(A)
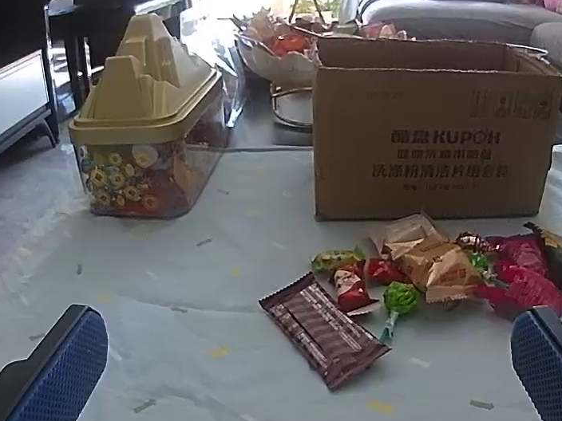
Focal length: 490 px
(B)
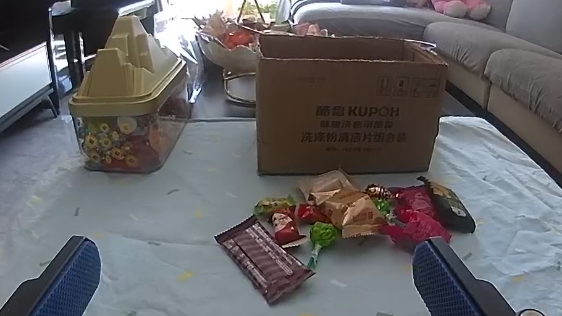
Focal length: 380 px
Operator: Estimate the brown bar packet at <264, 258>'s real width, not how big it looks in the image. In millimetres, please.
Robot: 40 millimeters.
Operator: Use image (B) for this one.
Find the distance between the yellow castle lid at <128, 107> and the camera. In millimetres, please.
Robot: 438 millimeters.
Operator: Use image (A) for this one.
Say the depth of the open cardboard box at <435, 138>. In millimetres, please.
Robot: 428 millimeters.
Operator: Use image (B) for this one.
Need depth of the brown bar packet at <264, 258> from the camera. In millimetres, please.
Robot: 322 millimeters.
